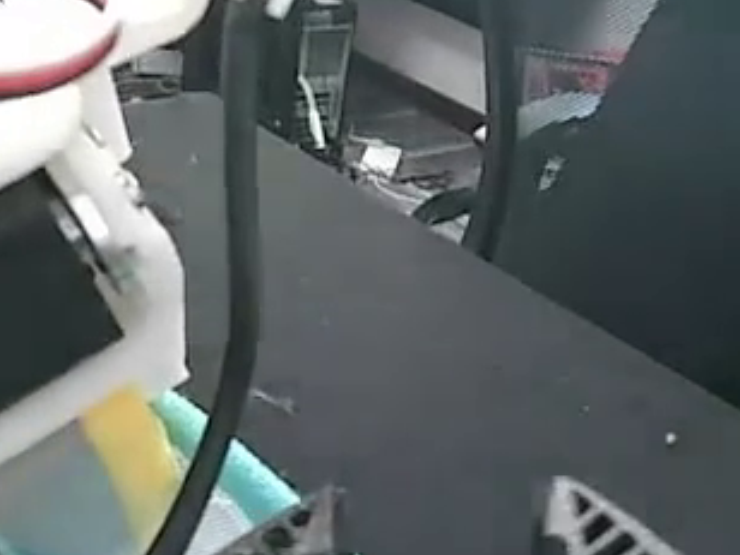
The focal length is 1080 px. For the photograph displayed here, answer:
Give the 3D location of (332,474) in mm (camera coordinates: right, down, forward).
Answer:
(-14, 75, 410)

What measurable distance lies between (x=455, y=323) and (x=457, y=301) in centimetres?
2.0

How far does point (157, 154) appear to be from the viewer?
614mm

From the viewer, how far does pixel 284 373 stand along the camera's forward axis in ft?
1.505

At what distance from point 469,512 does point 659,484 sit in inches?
3.28

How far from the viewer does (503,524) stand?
0.396 meters

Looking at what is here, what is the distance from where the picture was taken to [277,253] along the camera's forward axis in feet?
1.770

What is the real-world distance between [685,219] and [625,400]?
227 mm

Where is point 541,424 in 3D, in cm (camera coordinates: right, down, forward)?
(7.2, 6.2, 44.9)

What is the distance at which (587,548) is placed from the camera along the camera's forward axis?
105mm

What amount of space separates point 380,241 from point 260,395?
14.3 cm

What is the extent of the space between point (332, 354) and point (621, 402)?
129 mm

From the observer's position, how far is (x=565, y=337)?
19.95 inches

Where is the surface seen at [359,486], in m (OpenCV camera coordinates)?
(-0.004, 0.079, 0.405)

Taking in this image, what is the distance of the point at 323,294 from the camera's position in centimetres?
51.3

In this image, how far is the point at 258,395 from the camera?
1.462 ft

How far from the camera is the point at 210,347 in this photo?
0.465m
